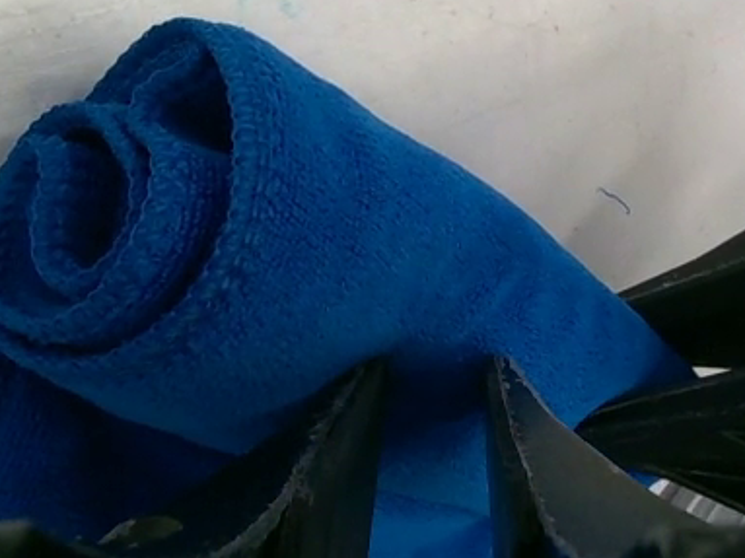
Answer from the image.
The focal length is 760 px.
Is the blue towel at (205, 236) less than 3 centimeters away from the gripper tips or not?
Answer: no
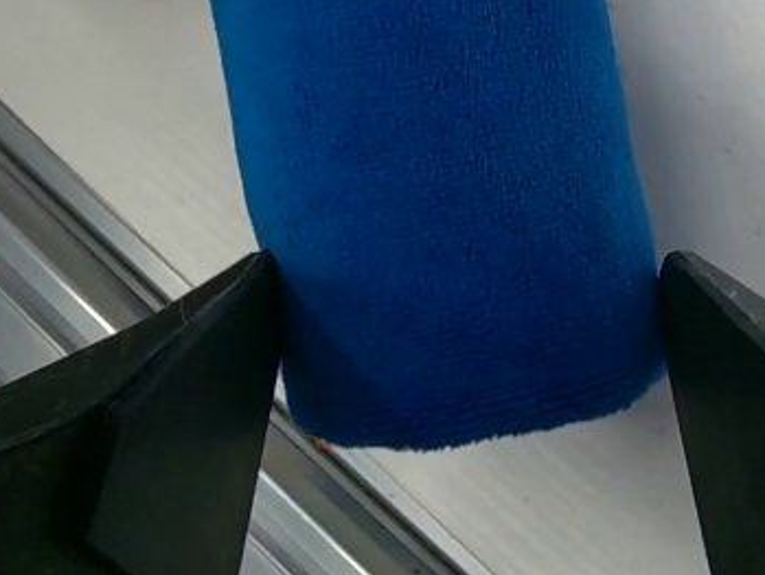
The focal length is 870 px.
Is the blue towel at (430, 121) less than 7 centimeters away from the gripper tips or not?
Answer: yes
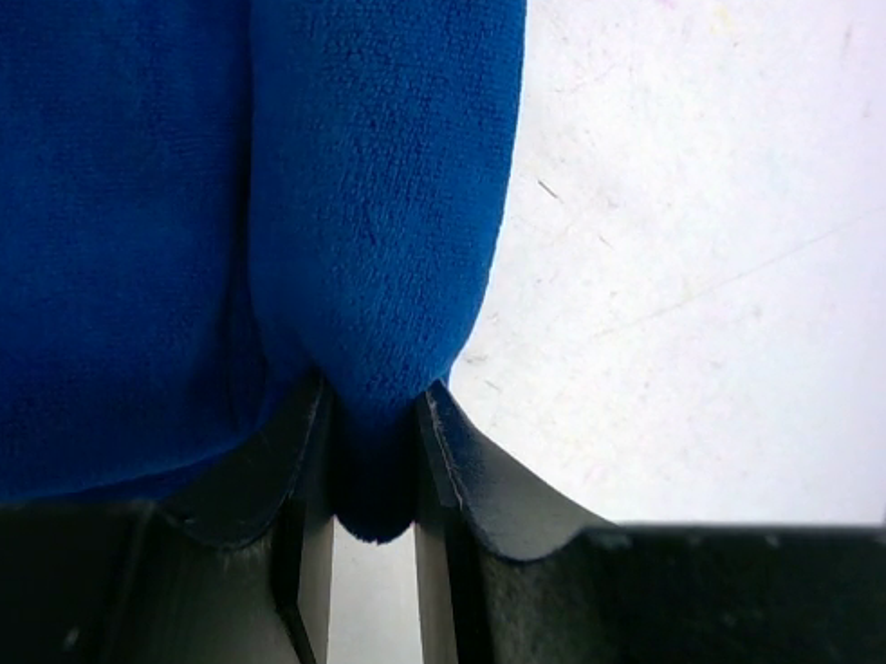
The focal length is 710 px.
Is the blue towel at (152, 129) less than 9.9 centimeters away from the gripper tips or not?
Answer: yes
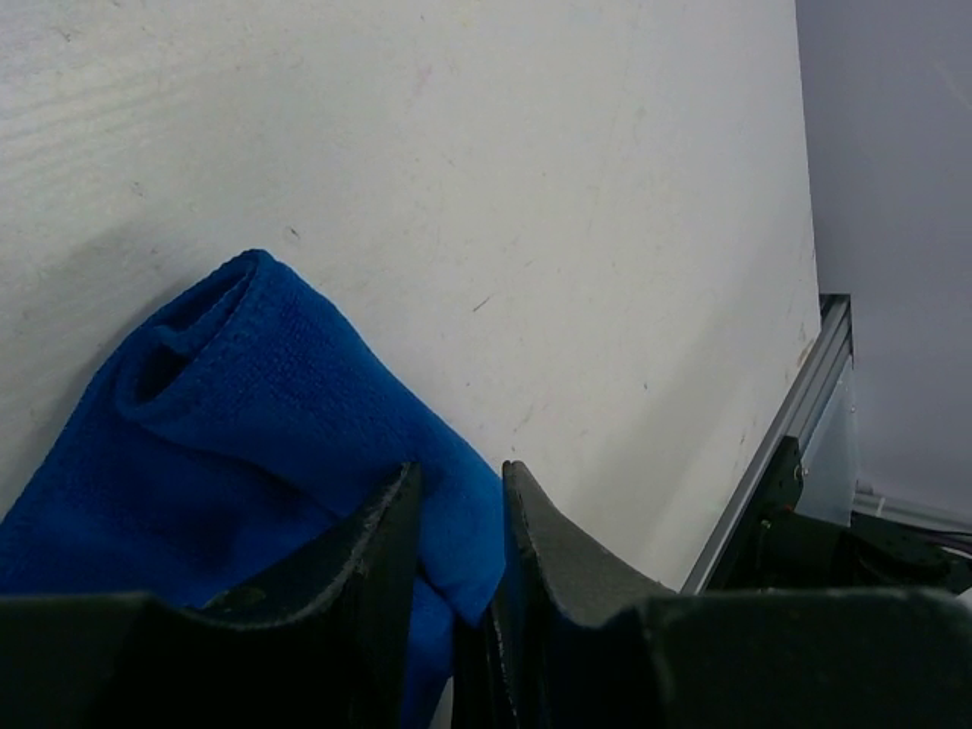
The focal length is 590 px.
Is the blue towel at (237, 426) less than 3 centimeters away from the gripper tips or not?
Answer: no
